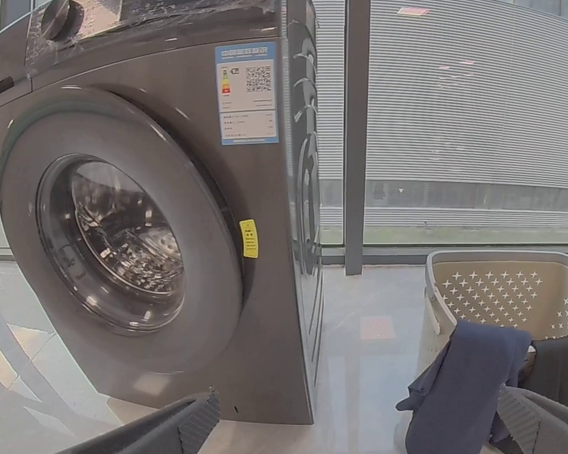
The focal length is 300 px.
[request] What depth would a depth sensor at the camera report for pixel (173, 130)? (in centimeters) Reply in plain English.
[reply] The range from the camera to pixel (173, 130) is 35.2 cm.
[request] What depth would a depth sensor at the camera report for the washing machine located at (181, 183)? (in centimeters) Reply in plain English.
[reply] The range from the camera to the washing machine located at (181, 183) is 34.0 cm.
[request] What depth would a depth sensor at the camera report for the navy garment located at (463, 401)? (in centimeters) Reply in plain English.
[reply] The range from the camera to the navy garment located at (463, 401) is 34.0 cm.
[request] What depth would a depth sensor at the camera report for the laundry basket located at (514, 288)? (in centimeters) Reply in plain English.
[reply] The range from the camera to the laundry basket located at (514, 288) is 54.4 cm.
[request] What depth would a depth sensor at the camera report for pixel (329, 201)? (in centimeters) Reply in plain English.
[reply] The range from the camera to pixel (329, 201) is 117.6 cm.
